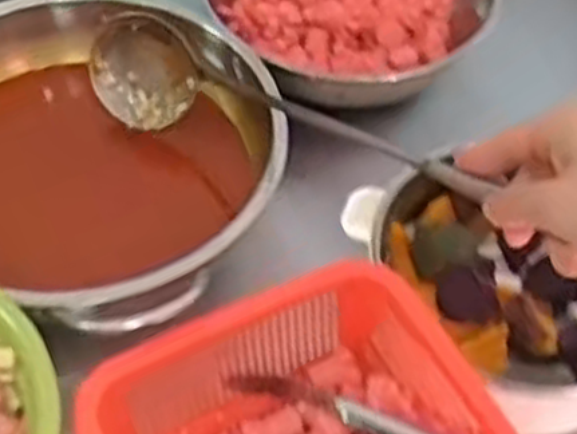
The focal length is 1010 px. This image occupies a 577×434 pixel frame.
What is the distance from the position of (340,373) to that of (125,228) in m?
0.28

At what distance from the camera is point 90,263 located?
0.85 metres

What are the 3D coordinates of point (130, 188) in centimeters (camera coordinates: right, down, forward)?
(-12.8, -2.3, 81.9)

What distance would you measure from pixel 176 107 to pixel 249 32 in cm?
11.3

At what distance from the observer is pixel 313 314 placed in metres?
0.63

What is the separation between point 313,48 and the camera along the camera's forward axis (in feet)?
2.62

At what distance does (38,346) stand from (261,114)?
0.747 feet

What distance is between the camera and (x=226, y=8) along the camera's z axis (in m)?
0.82

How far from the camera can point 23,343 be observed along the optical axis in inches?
22.26

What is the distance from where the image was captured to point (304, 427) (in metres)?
0.61

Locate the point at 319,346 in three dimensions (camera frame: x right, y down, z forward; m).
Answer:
(0.019, 0.081, 0.630)

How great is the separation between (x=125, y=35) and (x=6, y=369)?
26.1 centimetres

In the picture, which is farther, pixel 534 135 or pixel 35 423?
pixel 35 423

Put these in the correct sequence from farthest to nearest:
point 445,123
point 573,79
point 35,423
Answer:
1. point 573,79
2. point 445,123
3. point 35,423

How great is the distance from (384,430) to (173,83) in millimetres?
301

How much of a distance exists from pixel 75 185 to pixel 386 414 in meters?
0.35

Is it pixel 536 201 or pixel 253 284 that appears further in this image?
pixel 253 284

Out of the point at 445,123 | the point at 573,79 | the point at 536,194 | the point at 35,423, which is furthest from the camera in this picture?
the point at 573,79

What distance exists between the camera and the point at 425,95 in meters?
0.79

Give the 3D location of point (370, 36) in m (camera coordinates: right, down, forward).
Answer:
(0.065, -0.143, 0.804)

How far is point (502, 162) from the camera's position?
49.2 centimetres

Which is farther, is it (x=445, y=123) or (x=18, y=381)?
(x=445, y=123)

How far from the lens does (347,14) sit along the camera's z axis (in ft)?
2.62
